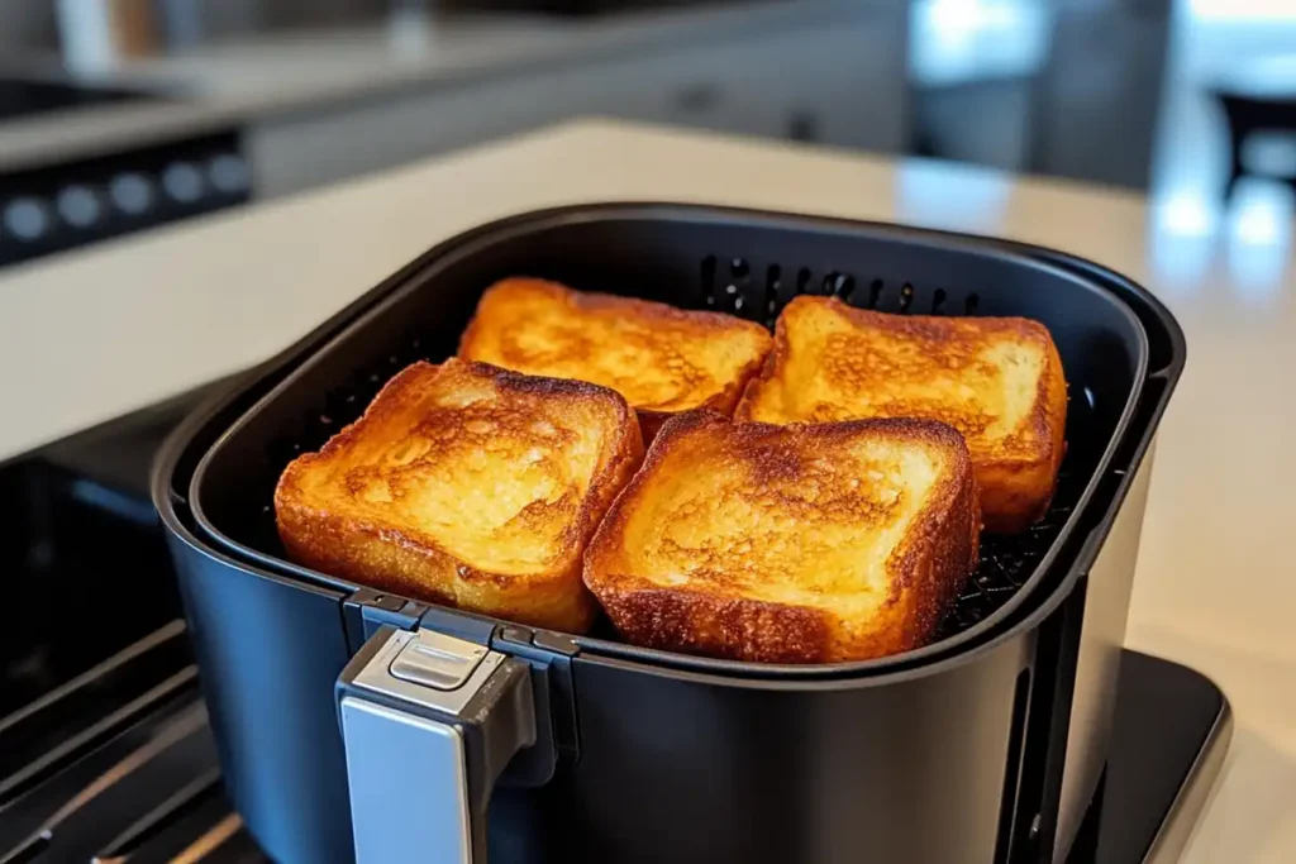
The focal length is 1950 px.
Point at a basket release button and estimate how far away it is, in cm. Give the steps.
Location: (437, 660)
Opposite edges: (391, 662), (485, 655)
Size in the image = sqrt((485 - 391)^2 + (662 - 655)^2) = 94 px
True size: about 2.2 cm
Depth = focal length * true size / size in the image = 1950 * 2.2 / 94 = 45.6 cm
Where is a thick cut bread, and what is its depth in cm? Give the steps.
Location: (787, 539)
Opposite edges: (585, 562), (977, 520)
Size in the image = sqrt((977 - 585)^2 + (562 - 520)^2) = 394 px
True size: about 10.8 cm
Depth = focal length * true size / size in the image = 1950 * 10.8 / 394 = 53.5 cm
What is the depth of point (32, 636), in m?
0.676
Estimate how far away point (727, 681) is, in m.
0.446
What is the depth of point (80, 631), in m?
0.686
